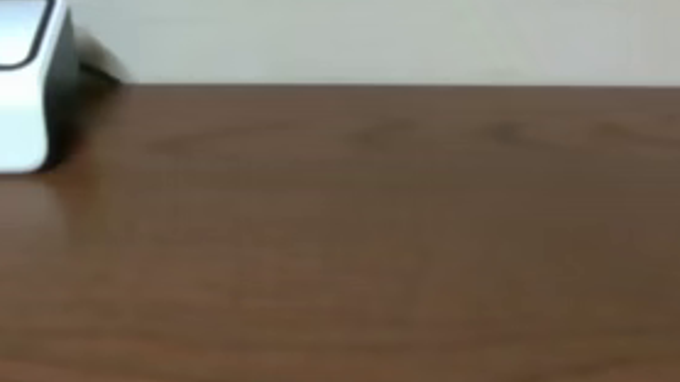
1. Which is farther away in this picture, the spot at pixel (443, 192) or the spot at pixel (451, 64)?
It would be the spot at pixel (451, 64).
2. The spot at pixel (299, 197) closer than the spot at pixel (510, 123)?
Yep.
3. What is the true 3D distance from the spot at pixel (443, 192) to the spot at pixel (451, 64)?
Somewhere around 15.5 cm.
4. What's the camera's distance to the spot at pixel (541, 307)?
Roughly 38.2 cm.
